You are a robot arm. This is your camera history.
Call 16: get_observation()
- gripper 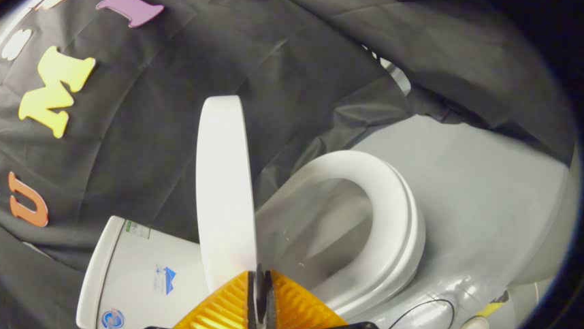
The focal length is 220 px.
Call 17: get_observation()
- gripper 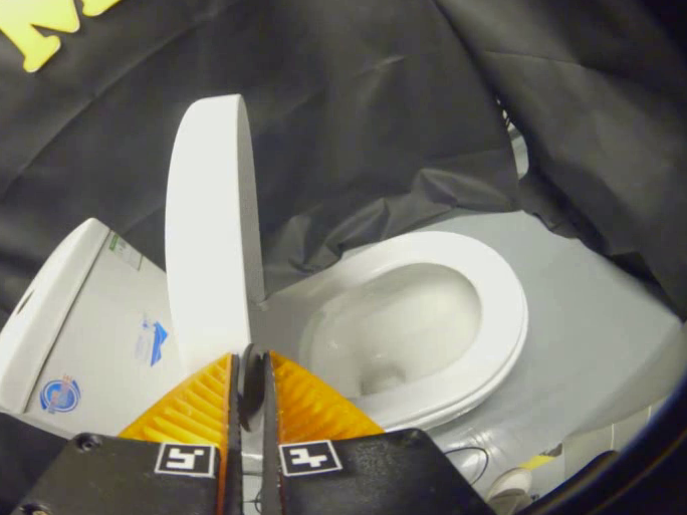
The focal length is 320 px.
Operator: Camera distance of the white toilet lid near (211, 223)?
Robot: ~137 millimeters
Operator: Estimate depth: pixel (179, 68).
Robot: ~607 millimeters
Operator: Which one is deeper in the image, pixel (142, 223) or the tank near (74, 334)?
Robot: Pixel (142, 223)
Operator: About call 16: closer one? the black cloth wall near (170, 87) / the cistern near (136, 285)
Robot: The cistern
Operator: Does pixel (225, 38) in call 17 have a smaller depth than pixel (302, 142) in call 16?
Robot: Yes
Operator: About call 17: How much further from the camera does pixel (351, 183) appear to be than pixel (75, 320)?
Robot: ~793 millimeters
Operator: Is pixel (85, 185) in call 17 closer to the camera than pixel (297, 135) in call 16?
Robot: Yes
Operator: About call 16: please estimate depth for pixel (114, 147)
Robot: ~688 millimeters
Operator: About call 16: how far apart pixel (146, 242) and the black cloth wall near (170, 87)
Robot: ~665 millimeters
